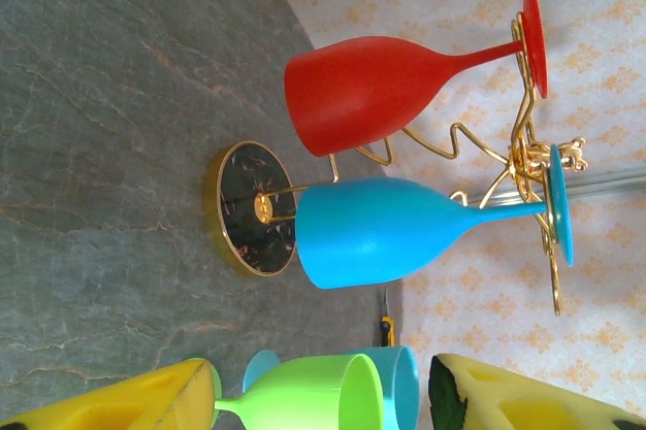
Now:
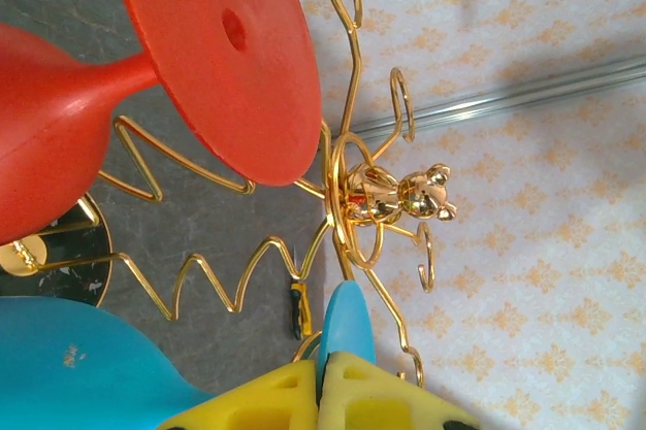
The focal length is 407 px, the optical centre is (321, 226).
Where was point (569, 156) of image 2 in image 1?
[629, 236]
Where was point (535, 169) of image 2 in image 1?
[598, 246]
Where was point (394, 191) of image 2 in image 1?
[549, 154]
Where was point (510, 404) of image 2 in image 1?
out of view
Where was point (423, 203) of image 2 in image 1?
[567, 160]
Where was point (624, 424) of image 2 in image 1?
out of view
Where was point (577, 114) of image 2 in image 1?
[634, 204]
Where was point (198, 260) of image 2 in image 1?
hidden
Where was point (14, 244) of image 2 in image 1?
[262, 200]
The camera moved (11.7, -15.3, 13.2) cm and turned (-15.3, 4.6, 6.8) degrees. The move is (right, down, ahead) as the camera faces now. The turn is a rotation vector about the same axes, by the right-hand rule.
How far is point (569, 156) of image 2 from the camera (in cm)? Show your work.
Match in image 1: (629, 236)
Lens distortion: small
With the camera's turn undone = (629, 236) rotated by (15.3, -4.6, -6.8) degrees = (584, 93)
Disparity in y = 93 - 156 = -63 px
Pixels from centre = 93 - 226 = -133 px
Depth = (focal length * move down - pixels from centre * move ahead) / disparity = (407 * (-15.3) - (-133) * 13.2) / (-63) = (-6227.1 - (-1755.6)) / (-63) = -4471.5 / (-63) = 71.0 cm
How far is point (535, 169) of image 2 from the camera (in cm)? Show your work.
Match in image 1: (598, 246)
Lens distortion: small
With the camera's turn undone = (598, 246) rotated by (15.3, -4.6, -6.8) degrees = (555, 107)
Disparity in y = 107 - 169 = -62 px
Pixels from centre = 107 - 226 = -119 px
Depth = (focal length * move down - pixels from centre * move ahead) / disparity = (407 * (-15.3) - (-119) * 13.2) / (-62) = (-6227.1 - (-1570.8)) / (-62) = -4656.3 / (-62) = 75.1 cm
